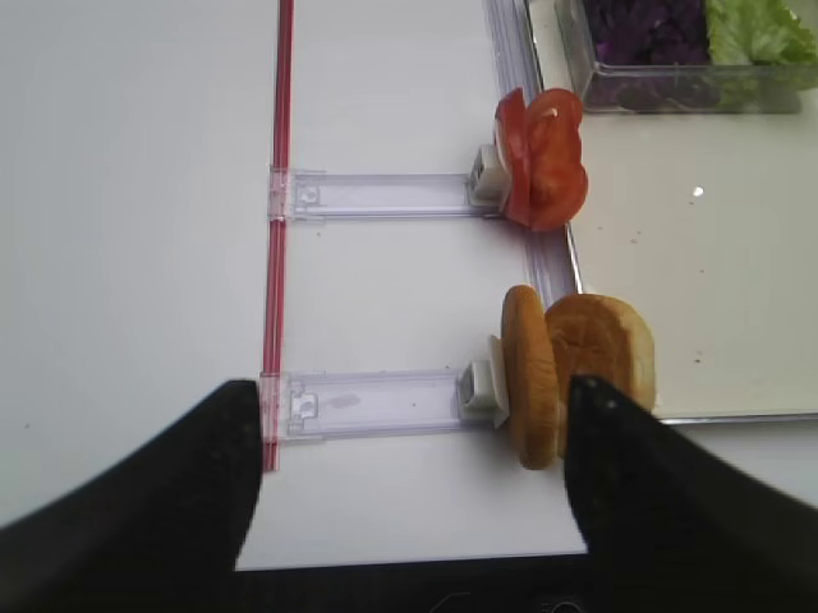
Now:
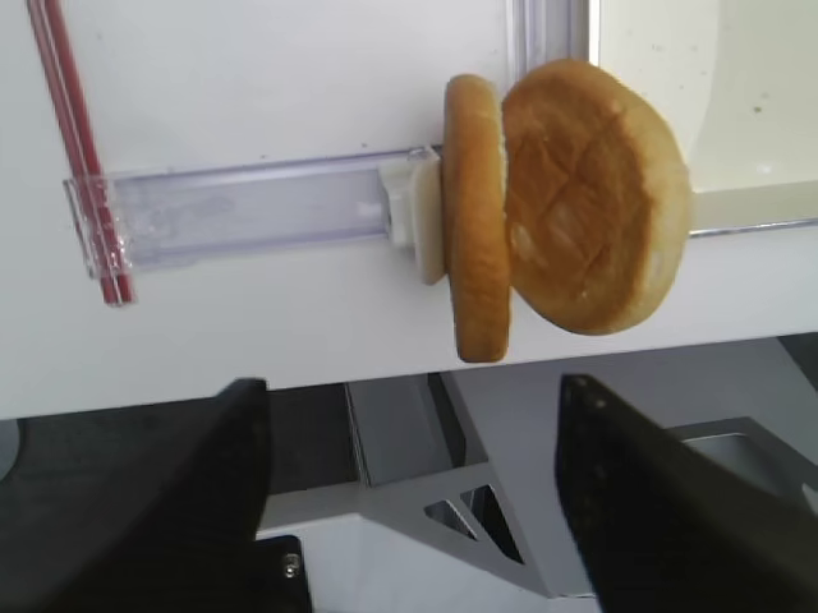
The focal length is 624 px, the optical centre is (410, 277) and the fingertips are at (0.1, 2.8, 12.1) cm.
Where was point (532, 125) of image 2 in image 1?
[554, 333]
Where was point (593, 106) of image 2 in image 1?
[585, 301]
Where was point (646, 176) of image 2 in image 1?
[621, 320]
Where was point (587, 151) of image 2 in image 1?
[587, 327]
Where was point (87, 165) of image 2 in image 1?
[274, 367]
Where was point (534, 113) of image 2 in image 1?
[555, 326]
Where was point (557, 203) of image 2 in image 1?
[577, 367]
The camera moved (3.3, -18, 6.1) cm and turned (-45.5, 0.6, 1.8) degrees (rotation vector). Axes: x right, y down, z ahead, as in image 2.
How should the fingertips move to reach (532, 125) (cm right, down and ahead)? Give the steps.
In image 1: (554, 333)
Lens distortion: small
Without the rotation = (554, 333) rotated by (45.5, -0.6, -1.8) degrees = (583, -260)
Parallax in y = -260 − 125 = -385 px
Pixels from centre = -260 − 277 = -537 px
Depth = (focal length × move down − pixels from centre × move ahead) ÷ parallax = (624 × (-18) − (-537) × 6.1) ÷ (-385) = (-11232 − (-3275.7)) ÷ (-385) = -7956.3 ÷ (-385) = 20.7 cm
Right of the camera = (x − centre x) × depth ÷ focal length = (532 − 410) × 20.7 ÷ 624 = 4.0 cm
Down from the camera = (y − centre y) × depth ÷ focal length = (125 − 277) × 20.7 ÷ 624 = -5.0 cm
From the fingertips = (right, down, depth) − fingertips = (4.0, -5.0, 20.7) − (0.1, 2.8, 12.1) = (3.9, -7.8, 8.6) cm
Would closing now pinch that exact spot? no
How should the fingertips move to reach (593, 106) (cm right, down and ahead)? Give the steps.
In image 1: (585, 301)
Lens distortion: small
Without the rotation = (585, 301) rotated by (45.5, -0.6, -1.8) degrees = (633, -319)
Parallax in y = -319 − 106 = -425 px
Pixels from centre = -319 − 277 = -596 px
Depth = (focal length × move down − pixels from centre × move ahead) ÷ parallax = (624 × (-18) − (-596) × 6.1) ÷ (-425) = (-11232 − (-3635.6)) ÷ (-425) = -7596.4 ÷ (-425) = 17.9 cm
Right of the camera = (x − centre x) × depth ÷ focal length = (593 − 410) × 17.9 ÷ 624 = 5.2 cm
Down from the camera = (y − centre y) × depth ÷ focal length = (106 − 277) × 17.9 ÷ 624 = -4.9 cm
From the fingertips = (right, down, depth) − fingertips = (5.2, -4.9, 17.9) − (0.1, 2.8, 12.1) = (5.1, -7.7, 5.8) cm
Would closing now pinch that exact spot? no
